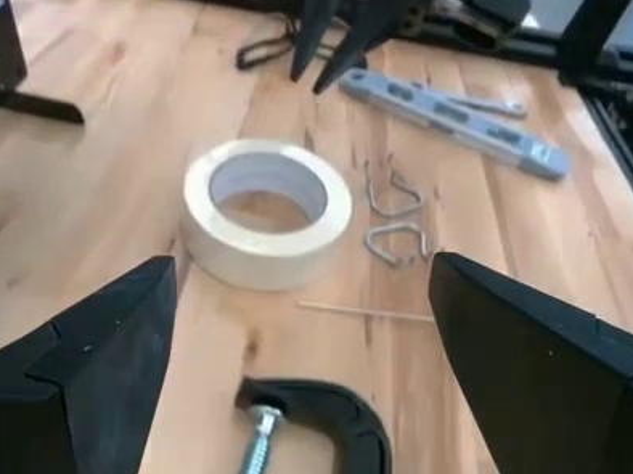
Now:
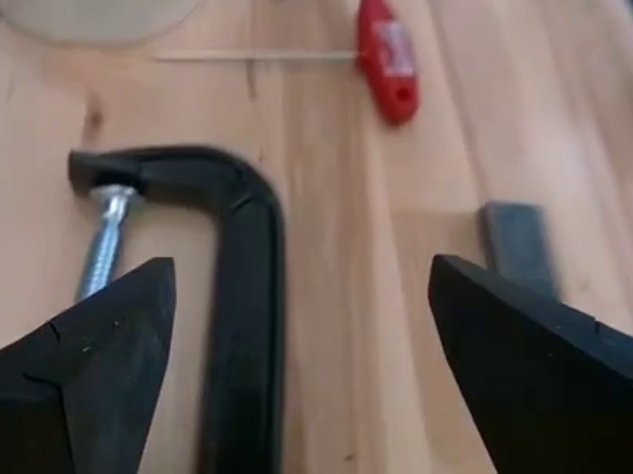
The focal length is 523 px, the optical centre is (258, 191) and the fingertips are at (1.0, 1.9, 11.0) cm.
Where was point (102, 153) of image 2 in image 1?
[260, 379]
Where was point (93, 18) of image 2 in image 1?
[260, 274]
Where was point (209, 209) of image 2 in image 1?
[333, 436]
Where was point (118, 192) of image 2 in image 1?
[269, 411]
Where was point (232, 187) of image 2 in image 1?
[352, 419]
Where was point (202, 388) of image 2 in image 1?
out of view
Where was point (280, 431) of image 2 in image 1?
out of view
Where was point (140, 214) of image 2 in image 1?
[283, 432]
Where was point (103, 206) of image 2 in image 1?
[257, 421]
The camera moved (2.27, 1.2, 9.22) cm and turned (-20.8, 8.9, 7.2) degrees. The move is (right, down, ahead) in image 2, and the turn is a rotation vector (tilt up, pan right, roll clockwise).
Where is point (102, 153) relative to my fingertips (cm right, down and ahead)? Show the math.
Match in image 1: (260, 379)
Lens distortion: small
Without the rotation = (260, 379) rotated by (20.8, -8.9, -7.2) degrees = (191, 186)
Disparity in x = 191 - 102 = 89 px
Pixels from centre = 191 - 258 = -67 px
Depth = (focal length * move right - pixels from centre * move ahead) / disparity = (523 * 2.27 - (-67) * 9.22) / 89 = (1187.21 - (-617.74)) / 89 = 1804.95 / 89 = 20.3 cm
Right of the camera = (x - centre x) * depth / focal length = (102 - 258) * 20.3 / 523 = -6.1 cm
Down from the camera = (y - centre y) * depth / focal length = (153 - 191) * 20.3 / 523 = -1.5 cm
Offset = (right, down, depth) - fingertips = (-6.1, -1.5, 20.3) - (1.0, 1.9, 11.0) = (-7.1, -3.4, 9.3) cm
Is that point where the fingertips would close? no
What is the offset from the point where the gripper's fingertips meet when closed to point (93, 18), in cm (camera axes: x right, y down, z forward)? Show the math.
Match in image 1: (260, 274)
Lens distortion: small
Without the rotation = (260, 274) rotated by (20.8, -8.9, -7.2) degrees = (176, 86)
Disparity in x = 176 - 93 = 83 px
Pixels from centre = 176 - 258 = -82 px
Depth = (focal length * move right - pixels from centre * move ahead) / disparity = (523 * 2.27 - (-82) * 9.22) / 83 = (1187.21 - (-756.04)) / 83 = 1943.25 / 83 = 23.4 cm
Right of the camera = (x - centre x) * depth / focal length = (93 - 258) * 23.4 / 523 = -7.4 cm
Down from the camera = (y - centre y) * depth / focal length = (18 - 191) * 23.4 / 523 = -7.7 cm
Offset = (right, down, depth) - fingertips = (-7.4, -7.7, 23.4) - (1.0, 1.9, 11.0) = (-8.4, -9.6, 12.4) cm
Is that point where the fingertips would close? no
